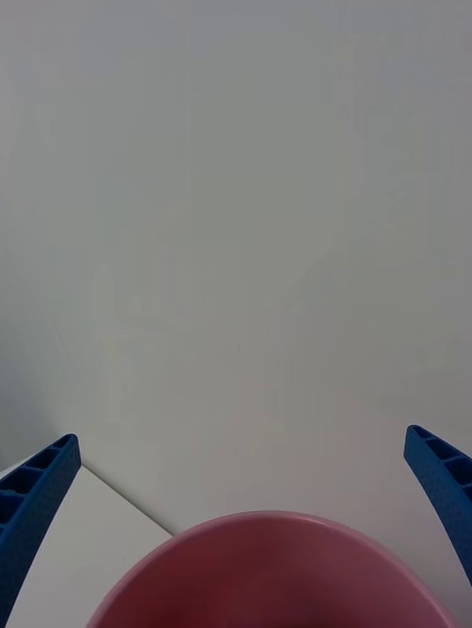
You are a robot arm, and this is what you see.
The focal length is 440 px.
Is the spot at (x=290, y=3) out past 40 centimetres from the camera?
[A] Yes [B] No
B
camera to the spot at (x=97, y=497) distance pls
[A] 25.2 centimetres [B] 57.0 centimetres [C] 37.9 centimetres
B
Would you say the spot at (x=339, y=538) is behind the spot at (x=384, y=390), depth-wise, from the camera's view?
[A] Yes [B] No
B
